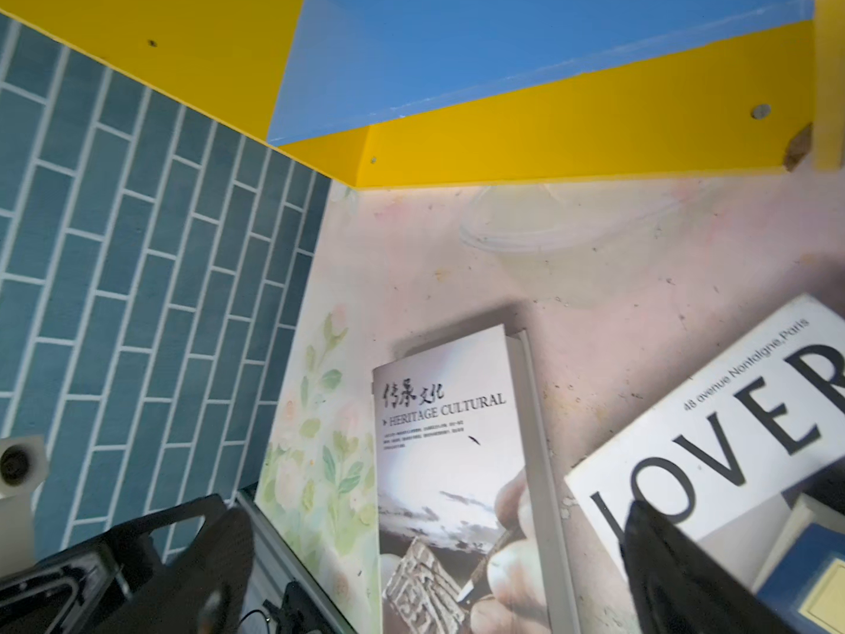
1. How much more must the gripper move forward for its fingers to be level with the book at column 475, row 571? Use centimeters. Use a full sentence.
Moving straight along its axis, the tool tip reaches the level of the book at column 475, row 571 after 12.3 centimeters.
2. sideways + vertical offset from gripper axis to the book at column 475, row 571
Use centimeters. Use a full sentence.
Lining the jaws up with the book at column 475, row 571 requires a translation of 3.5 centimeters to the right and 22.6 centimeters down.
